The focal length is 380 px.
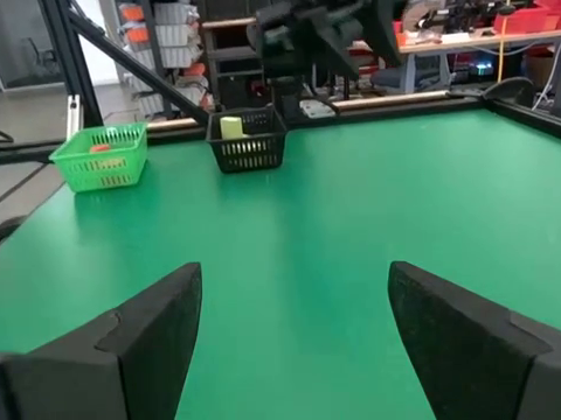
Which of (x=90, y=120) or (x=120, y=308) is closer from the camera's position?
(x=120, y=308)

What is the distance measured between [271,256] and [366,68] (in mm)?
3230

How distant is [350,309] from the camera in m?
0.28

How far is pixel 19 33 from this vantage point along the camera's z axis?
14.788ft

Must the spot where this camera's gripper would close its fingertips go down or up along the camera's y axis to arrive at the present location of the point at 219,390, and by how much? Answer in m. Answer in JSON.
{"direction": "down", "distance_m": 0.090}

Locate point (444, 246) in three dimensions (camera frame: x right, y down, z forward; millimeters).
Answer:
(144, 32, 340)

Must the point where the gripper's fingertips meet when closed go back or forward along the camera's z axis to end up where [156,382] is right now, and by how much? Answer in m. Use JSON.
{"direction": "back", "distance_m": 0.039}

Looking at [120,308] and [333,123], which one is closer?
[120,308]

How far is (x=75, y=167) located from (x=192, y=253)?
0.769 ft

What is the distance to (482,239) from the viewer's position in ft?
1.14

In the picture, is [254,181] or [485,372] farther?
[254,181]

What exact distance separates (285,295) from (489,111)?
1.926 ft

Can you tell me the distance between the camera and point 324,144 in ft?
1.99

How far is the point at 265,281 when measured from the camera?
313mm

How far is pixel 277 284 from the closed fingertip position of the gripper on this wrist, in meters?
0.20

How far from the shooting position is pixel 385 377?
227 mm

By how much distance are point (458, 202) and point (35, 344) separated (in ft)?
1.35

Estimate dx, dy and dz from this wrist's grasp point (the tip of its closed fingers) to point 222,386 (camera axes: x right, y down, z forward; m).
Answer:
(-0.039, 0.089, 0.118)

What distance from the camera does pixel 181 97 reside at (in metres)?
0.63

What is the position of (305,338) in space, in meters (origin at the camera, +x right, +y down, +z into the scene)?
(0.017, 0.088, 0.257)

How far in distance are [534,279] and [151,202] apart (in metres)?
0.40

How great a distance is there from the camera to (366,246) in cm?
34.8

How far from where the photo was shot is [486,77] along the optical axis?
3.78 m

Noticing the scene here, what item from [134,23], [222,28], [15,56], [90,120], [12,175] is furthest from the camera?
[15,56]

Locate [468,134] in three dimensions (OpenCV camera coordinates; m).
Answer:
(0.284, -0.115, 0.590)

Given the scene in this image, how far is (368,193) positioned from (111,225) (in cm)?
29.6

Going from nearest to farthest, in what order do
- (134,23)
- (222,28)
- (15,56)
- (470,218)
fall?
(470,218) → (134,23) → (222,28) → (15,56)
